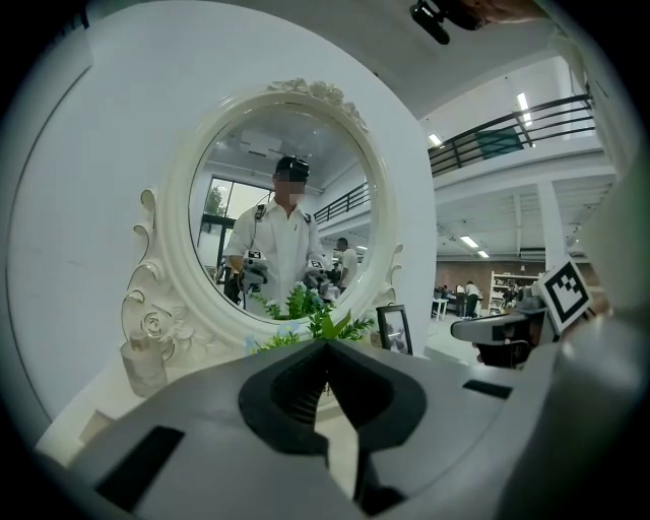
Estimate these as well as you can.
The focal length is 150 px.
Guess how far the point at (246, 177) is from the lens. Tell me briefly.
29.2cm.
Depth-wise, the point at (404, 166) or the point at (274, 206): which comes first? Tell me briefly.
The point at (274, 206) is nearer the lens.
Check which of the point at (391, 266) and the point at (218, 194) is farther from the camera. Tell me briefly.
That's the point at (391, 266).
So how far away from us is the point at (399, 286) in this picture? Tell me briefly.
Maybe 46.9cm.
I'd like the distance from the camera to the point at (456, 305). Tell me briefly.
Maybe 431.3cm.
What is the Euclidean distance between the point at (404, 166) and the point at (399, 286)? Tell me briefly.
About 48.3cm apart.
